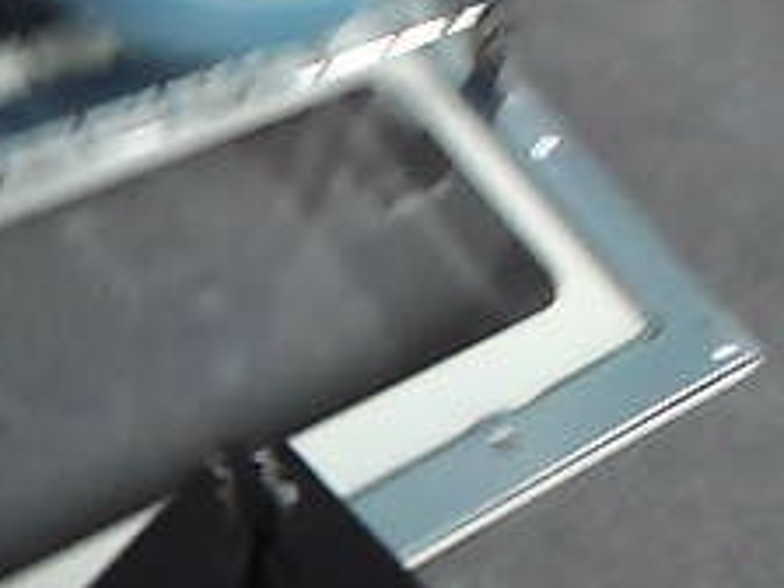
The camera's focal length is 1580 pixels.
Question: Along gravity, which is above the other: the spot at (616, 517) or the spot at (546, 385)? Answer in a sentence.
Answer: It's the spot at (546, 385).

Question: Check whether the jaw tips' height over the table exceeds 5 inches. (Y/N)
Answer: Y

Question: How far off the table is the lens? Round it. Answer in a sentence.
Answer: It's 15 inches up.

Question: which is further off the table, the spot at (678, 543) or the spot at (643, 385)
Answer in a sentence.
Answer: The spot at (643, 385) is higher.

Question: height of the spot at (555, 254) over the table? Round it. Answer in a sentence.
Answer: Its height is 1 inch.

